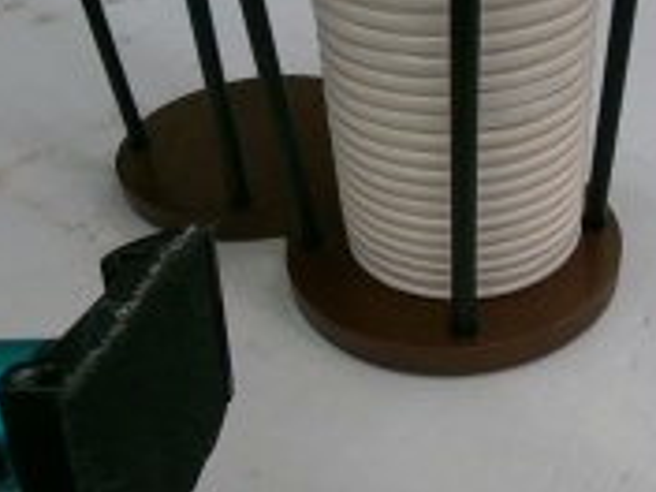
> quick q: the point at (497, 333) farther from cam than the point at (210, 165)? Write 1 for yes and 0 for no.
0
> quick q: the point at (613, 490) farther from cam than the point at (553, 270)? Write 1 for yes and 0 for no.
0
> quick q: the point at (478, 464) farther from cam than the point at (322, 117)? Write 1 for yes and 0 for no.
0
> At what distance from the camera does the point at (546, 292) appear? [mm] Roughly is fine.
230
